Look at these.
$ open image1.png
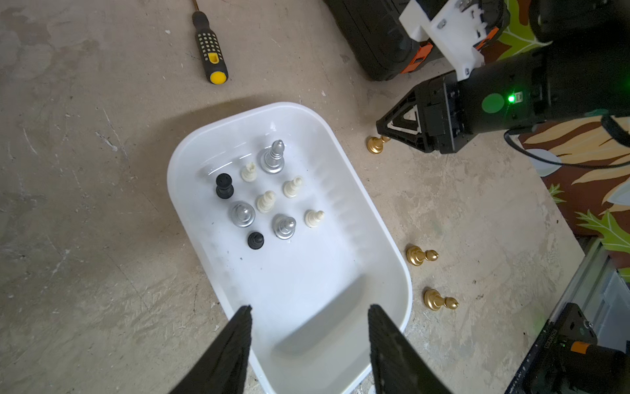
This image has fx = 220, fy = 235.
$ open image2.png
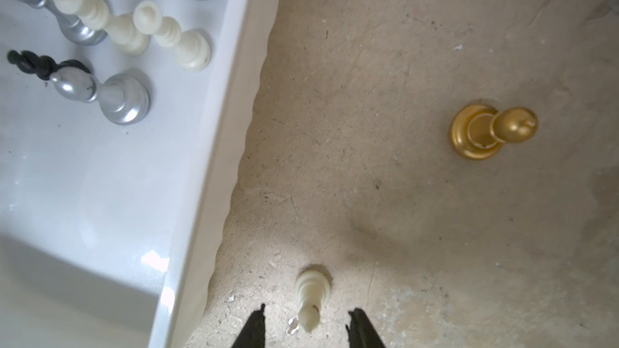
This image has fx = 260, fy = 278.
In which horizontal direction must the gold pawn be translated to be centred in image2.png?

left

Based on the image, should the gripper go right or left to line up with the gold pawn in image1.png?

right

